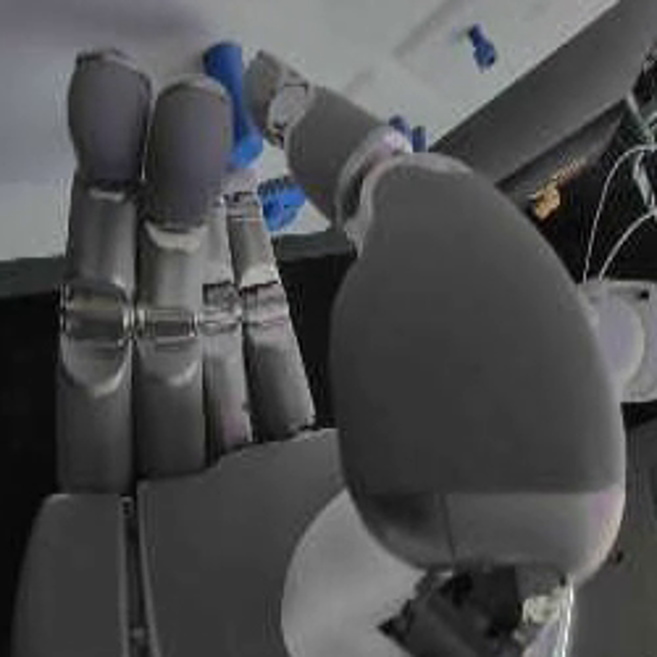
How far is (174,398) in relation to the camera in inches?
3.30

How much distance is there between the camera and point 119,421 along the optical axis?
7.6 centimetres

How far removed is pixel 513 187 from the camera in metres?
1.19

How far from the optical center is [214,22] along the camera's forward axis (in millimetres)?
110

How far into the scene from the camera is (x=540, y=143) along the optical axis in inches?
20.05

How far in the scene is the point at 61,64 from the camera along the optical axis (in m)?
0.09

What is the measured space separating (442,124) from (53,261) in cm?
34.5

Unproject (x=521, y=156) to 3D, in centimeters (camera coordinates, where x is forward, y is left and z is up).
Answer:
(53.4, -34.8, 22.9)

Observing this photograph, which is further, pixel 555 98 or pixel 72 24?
pixel 555 98

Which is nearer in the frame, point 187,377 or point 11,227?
point 187,377

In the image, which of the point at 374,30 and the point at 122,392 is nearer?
the point at 122,392

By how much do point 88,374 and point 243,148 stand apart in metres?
0.08

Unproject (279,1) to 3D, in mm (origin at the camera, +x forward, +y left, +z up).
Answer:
(113, 19, 104)

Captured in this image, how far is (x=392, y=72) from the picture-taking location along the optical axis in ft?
0.61

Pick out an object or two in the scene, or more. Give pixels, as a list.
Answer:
- small blue peg (235, 85)

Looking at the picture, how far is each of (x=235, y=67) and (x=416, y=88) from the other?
0.485ft

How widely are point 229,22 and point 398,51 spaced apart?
10.3 centimetres

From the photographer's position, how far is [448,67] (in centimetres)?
19.7
